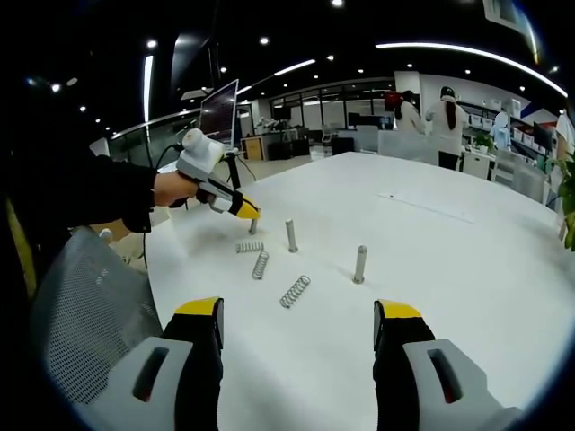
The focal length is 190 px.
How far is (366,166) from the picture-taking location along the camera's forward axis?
31.45 inches

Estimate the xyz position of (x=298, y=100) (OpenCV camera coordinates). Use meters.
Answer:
(0.118, -4.013, 5.478)

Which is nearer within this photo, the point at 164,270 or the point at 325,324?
the point at 325,324

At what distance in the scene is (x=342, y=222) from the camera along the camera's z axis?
0.396 metres

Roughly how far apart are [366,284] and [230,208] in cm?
25.2

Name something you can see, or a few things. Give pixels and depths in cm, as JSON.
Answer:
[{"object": "springs", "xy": [296, 290], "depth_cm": 24.7}]

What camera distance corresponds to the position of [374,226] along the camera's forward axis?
36.4cm

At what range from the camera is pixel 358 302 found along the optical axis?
217 millimetres

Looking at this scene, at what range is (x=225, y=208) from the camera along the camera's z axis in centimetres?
31.5

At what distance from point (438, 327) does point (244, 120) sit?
6.867m

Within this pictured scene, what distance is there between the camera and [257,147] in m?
4.974

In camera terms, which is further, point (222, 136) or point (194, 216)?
point (222, 136)

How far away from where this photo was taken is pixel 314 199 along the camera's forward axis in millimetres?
511

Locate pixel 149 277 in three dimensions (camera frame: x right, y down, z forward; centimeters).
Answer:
(-28.6, 11.4, 28.0)

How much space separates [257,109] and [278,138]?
187.2 centimetres

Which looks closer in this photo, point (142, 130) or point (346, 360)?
point (346, 360)

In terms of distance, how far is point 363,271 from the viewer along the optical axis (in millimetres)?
238

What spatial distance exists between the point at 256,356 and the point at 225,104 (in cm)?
68.4
